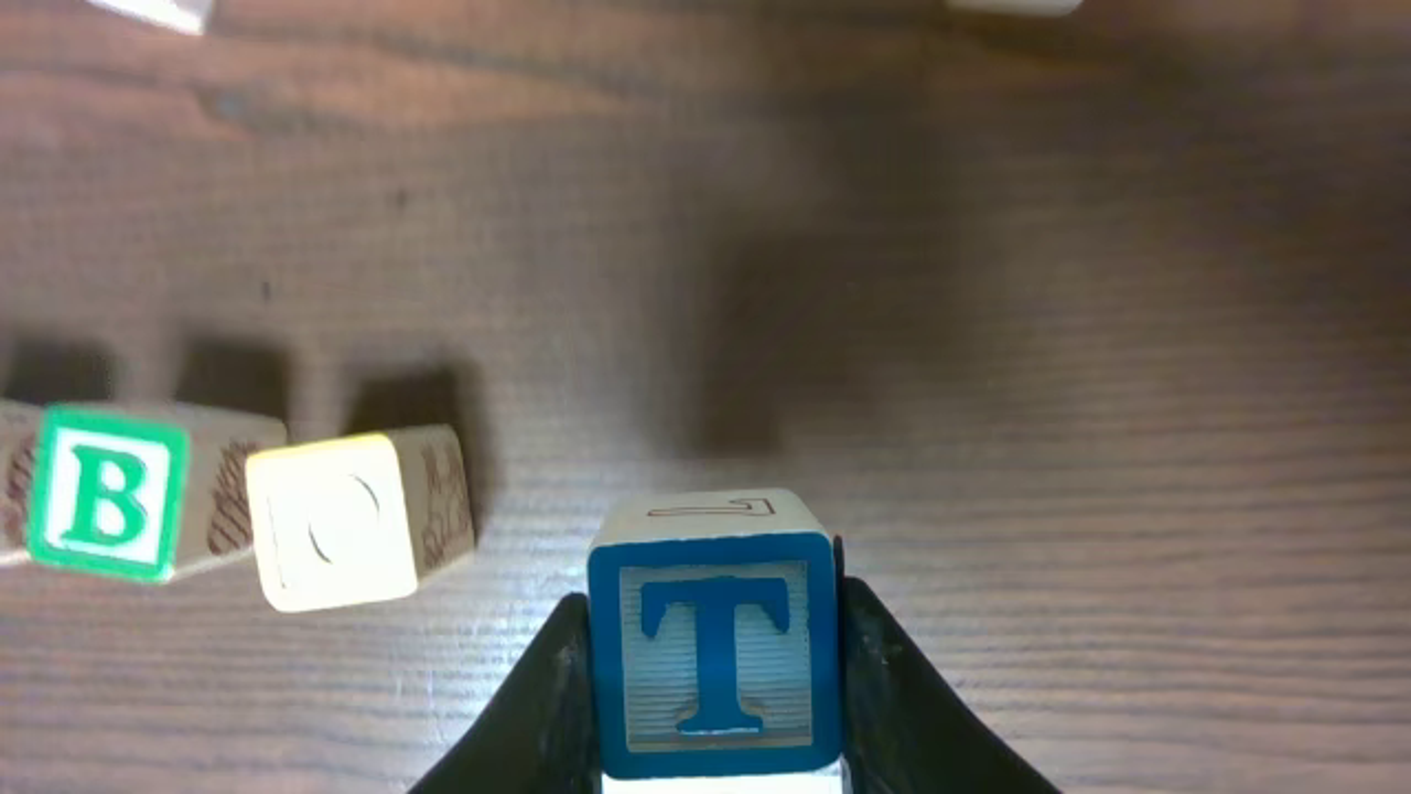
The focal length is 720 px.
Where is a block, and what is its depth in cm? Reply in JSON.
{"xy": [713, 576], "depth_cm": 8.5}
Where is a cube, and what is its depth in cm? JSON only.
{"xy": [139, 508], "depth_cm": 13.4}
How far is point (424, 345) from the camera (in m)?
0.162
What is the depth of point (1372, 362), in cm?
14.9
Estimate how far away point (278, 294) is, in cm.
16.4
